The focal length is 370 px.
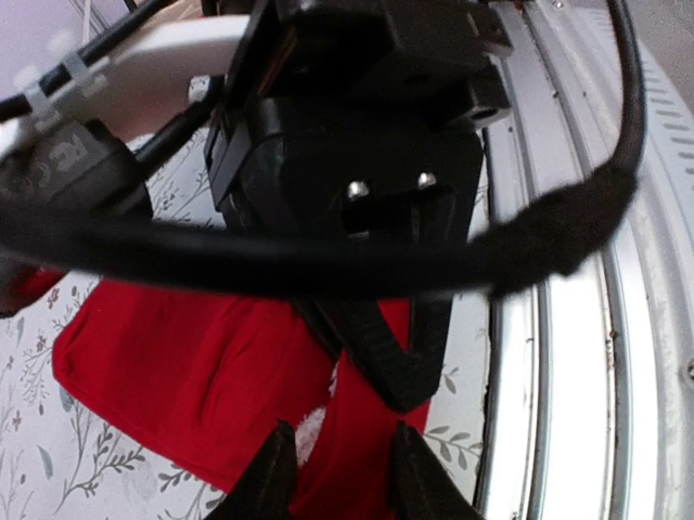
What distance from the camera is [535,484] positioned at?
0.293 ft

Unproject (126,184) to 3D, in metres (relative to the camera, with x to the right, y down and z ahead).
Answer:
(-0.045, -0.014, 0.066)

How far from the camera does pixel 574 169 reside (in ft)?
0.469

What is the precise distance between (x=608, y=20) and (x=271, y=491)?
1.122ft

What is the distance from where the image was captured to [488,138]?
0.166m

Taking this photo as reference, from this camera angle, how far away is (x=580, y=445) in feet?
0.295

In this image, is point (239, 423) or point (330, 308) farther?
point (239, 423)

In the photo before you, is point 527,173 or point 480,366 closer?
point 480,366

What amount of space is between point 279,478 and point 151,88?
0.308ft

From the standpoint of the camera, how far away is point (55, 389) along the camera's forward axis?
16.5 cm

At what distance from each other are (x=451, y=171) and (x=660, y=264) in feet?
0.322

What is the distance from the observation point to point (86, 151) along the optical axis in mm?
61

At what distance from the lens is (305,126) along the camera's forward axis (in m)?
0.075

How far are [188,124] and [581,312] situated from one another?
0.139 metres

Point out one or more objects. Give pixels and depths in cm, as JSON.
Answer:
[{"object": "socks", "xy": [185, 369], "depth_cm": 13.1}]

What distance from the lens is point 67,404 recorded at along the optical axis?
157mm

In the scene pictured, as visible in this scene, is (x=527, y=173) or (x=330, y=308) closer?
(x=330, y=308)

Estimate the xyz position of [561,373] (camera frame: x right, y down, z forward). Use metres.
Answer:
(0.072, 0.039, 0.105)
